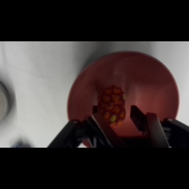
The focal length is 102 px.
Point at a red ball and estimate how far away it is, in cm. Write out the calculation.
Position in the image: (112, 105)
Edge pixels: (101, 92), (124, 115)
Apparent span = sqrt((124 - 101)^2 + (115 - 92)^2) = 33 px
Actual span: about 4.3 cm
Depth = focal length * actual span / apparent span = 102 * 4.3 / 33 = 13.3 cm
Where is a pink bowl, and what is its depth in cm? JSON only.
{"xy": [160, 84], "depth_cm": 17.6}
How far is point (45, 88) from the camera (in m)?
0.206
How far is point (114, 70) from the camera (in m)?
0.196
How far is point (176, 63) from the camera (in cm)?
20.2
